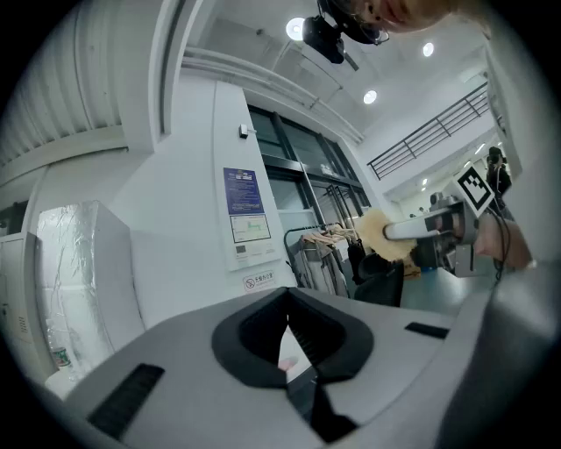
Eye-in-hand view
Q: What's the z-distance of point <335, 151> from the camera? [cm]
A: Approx. 386.7 cm.
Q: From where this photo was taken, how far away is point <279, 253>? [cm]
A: Approx. 103.4 cm.
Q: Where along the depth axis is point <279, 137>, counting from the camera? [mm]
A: Approx. 2478 mm.
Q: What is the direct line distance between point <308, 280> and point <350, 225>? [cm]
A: Approx. 171.4 cm.
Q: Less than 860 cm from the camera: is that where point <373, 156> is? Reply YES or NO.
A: YES.
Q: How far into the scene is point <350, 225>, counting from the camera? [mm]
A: Approx. 2368 mm.
